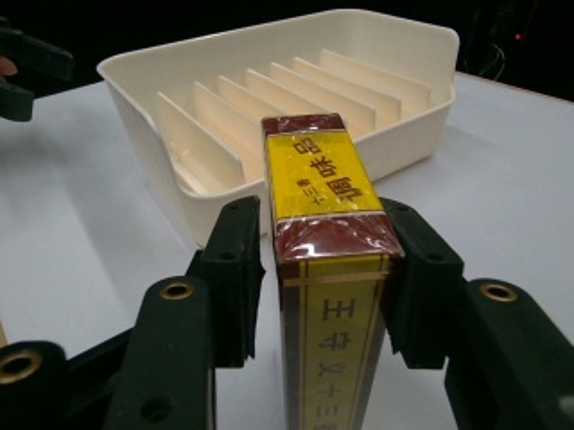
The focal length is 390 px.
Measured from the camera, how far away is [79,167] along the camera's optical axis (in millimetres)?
335

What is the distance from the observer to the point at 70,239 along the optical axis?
263 mm

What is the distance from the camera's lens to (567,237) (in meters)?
0.25

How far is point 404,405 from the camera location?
170 mm

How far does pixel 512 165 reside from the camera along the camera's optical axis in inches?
12.29

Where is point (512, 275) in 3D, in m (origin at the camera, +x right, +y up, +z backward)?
(0.129, -0.035, -0.225)

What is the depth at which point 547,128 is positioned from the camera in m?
0.36

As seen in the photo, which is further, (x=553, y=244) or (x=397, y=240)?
(x=553, y=244)

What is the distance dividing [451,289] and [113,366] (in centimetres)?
6.2

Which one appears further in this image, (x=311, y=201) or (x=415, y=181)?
(x=415, y=181)

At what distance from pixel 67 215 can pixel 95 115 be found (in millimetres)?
173

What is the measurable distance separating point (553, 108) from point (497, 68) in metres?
1.63

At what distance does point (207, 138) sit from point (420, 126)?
0.15m

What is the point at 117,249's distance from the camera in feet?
0.83

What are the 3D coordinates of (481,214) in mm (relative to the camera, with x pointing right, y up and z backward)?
(133, 1, -267)

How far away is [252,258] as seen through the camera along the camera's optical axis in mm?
82

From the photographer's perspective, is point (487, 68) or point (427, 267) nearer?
point (427, 267)

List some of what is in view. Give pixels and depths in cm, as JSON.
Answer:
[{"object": "maroon-and-yellow box", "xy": [323, 196], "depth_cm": 8.7}, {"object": "slotted tray", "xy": [402, 126], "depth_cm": 26.5}]
